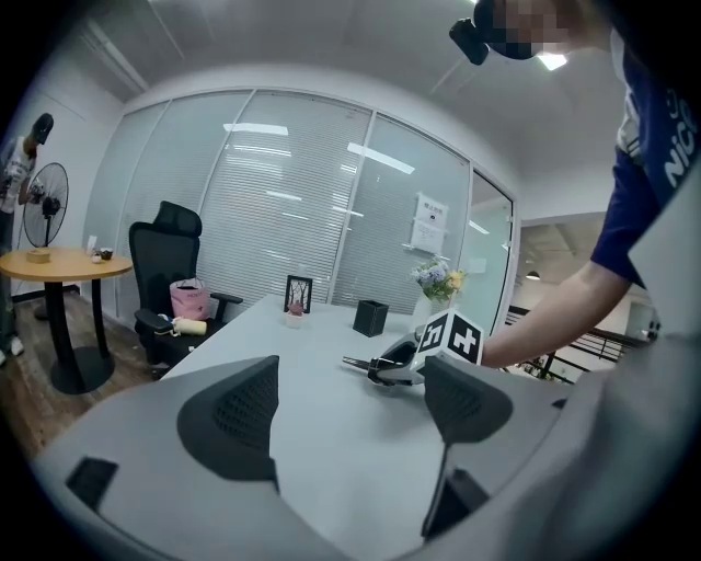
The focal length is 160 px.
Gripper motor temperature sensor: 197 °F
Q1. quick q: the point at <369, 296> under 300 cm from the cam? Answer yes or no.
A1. yes

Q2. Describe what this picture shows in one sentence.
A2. A fisheye view from a gripper shows a white table in an office with a black pen holder, a picture frame and a vase of flowers, while a person in a blue shirt reaches over it with another gripper bearing black-and-white markers.

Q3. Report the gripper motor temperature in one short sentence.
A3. The gripper motor temperature is 197 °F.

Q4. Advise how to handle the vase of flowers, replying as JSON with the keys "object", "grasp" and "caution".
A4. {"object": "vase of flowers", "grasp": "hold the body of the vase gently and keep it upright", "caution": "avoid crushing the flowers or tipping the vase over"}

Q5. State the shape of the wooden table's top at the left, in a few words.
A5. Round

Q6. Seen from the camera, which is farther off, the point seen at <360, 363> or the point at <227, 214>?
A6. the point at <227, 214>

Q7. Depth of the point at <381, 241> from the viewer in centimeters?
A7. 120.4 cm

